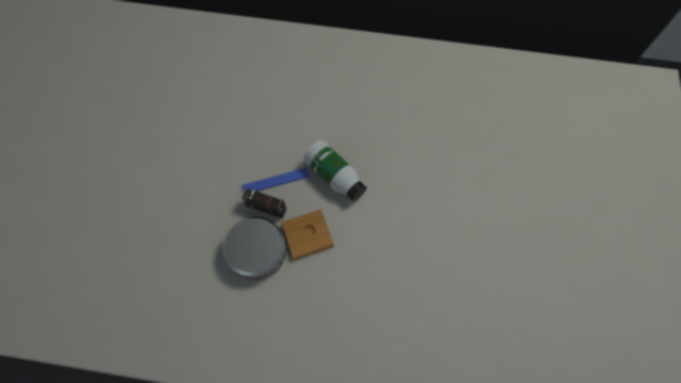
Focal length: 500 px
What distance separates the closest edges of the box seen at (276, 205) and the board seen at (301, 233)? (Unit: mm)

8 millimeters

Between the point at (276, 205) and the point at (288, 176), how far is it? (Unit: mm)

71 millimeters

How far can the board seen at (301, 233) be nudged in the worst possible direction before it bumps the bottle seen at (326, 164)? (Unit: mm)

34 millimeters

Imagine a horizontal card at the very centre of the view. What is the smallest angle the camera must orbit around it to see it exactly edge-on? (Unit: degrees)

67°

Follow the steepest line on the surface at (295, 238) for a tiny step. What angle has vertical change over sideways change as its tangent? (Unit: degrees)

0°

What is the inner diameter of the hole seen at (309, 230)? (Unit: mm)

18 millimeters

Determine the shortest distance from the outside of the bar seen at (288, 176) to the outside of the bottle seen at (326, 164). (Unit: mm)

7 millimeters

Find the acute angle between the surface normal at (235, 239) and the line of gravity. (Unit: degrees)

0°

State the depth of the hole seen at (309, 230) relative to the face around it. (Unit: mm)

5 millimeters

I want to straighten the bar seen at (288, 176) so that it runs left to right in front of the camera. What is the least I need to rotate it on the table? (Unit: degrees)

17°

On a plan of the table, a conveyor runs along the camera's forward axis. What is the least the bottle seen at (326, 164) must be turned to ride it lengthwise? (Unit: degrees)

43°

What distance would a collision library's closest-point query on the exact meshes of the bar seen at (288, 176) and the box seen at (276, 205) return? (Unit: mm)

6 millimeters

